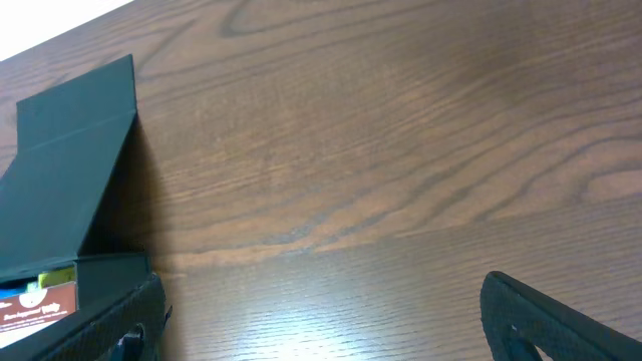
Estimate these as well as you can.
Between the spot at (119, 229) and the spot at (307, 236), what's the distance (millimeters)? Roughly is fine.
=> 227 millimeters
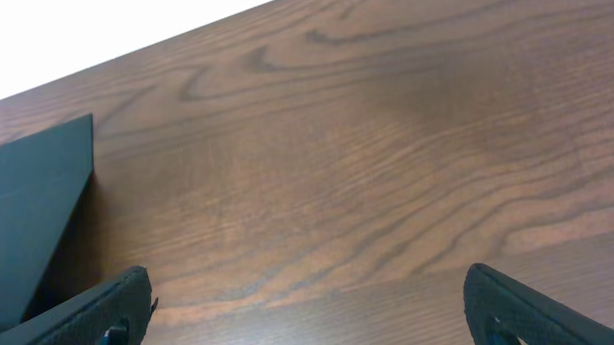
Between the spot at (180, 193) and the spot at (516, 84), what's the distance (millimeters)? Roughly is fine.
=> 363 millimeters
